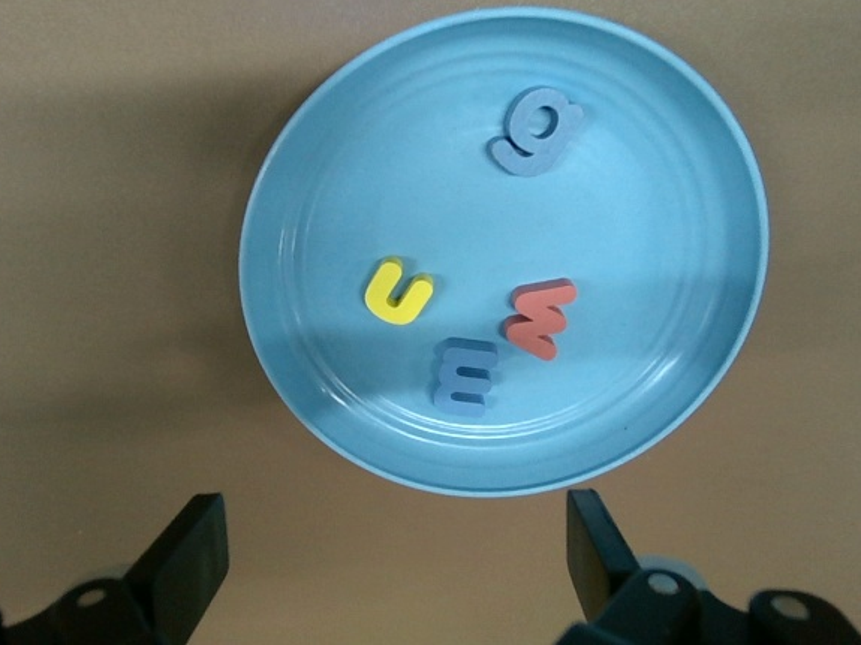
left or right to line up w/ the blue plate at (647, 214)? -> right
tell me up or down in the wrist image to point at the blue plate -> up
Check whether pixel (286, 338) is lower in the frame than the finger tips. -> no
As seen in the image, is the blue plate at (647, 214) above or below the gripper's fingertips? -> above
